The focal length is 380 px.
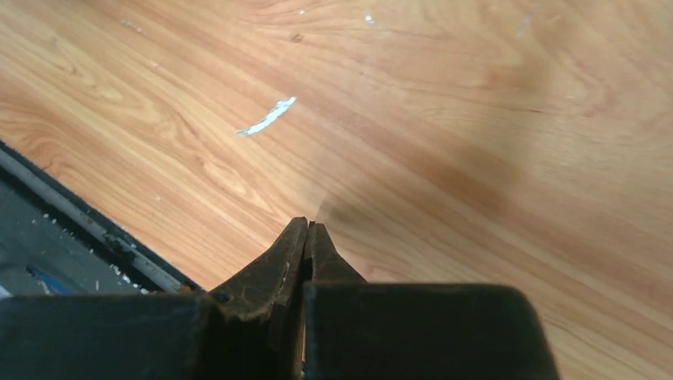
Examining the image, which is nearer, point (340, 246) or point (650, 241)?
point (650, 241)

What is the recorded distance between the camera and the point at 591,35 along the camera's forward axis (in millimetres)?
101

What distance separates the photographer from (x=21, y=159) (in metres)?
0.25

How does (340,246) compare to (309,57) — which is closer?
(309,57)

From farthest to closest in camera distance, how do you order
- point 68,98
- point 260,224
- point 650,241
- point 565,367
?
point 68,98
point 260,224
point 565,367
point 650,241

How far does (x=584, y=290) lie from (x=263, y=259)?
10.5 centimetres

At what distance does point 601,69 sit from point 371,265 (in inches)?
3.96

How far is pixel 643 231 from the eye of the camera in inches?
4.44

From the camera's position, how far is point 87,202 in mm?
224

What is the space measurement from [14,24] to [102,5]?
0.07 metres

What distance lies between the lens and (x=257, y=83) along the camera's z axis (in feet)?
0.48

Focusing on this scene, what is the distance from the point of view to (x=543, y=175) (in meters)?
0.12

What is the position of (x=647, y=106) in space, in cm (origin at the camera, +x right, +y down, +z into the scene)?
(8.3, -2.2, 10.2)

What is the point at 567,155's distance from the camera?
0.371 feet

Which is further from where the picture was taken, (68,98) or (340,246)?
(68,98)

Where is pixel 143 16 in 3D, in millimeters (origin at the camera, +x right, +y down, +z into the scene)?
(-84, -76, 157)

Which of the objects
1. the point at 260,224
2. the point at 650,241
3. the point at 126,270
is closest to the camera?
the point at 650,241

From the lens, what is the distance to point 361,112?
134 millimetres

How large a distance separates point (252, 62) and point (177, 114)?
50 millimetres

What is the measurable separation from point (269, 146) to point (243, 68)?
0.03 metres

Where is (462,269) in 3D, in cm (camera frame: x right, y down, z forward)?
(4.6, 2.9, 14.0)

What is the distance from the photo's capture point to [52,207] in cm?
25.6

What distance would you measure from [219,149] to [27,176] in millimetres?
191
